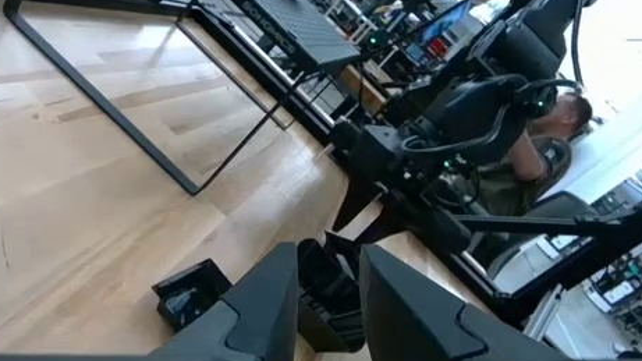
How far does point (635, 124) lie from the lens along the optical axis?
3.961m

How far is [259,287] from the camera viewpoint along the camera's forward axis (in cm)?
7.8

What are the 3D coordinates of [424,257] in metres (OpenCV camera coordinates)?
(0.170, 0.128, 0.759)

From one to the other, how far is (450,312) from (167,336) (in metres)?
0.241

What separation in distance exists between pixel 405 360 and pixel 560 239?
0.887 m

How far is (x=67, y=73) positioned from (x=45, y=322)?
0.816 ft

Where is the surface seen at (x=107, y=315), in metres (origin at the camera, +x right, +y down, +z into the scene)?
(-0.123, 0.078, 0.250)

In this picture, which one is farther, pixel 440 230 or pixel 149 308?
pixel 440 230

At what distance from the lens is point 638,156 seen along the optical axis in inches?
155.65

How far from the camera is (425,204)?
42.0 cm

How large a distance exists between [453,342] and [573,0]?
21.77 inches

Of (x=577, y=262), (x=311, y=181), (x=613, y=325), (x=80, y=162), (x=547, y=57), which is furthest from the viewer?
(x=613, y=325)

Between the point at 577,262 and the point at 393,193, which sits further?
the point at 577,262

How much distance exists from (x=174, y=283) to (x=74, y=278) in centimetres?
6.1

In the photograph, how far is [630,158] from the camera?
3979 mm

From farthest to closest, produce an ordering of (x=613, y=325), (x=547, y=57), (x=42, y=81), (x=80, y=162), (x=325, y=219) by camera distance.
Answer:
1. (x=613, y=325)
2. (x=325, y=219)
3. (x=547, y=57)
4. (x=42, y=81)
5. (x=80, y=162)

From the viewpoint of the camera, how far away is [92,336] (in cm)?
23.5

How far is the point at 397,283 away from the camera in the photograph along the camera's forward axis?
0.275 ft

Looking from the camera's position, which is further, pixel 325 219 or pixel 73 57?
pixel 325 219

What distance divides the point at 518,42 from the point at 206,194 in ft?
1.083

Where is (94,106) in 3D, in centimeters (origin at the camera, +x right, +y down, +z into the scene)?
(-19.7, -6.4, 38.1)

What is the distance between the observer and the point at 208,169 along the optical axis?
0.447 meters

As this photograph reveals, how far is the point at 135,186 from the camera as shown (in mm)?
348
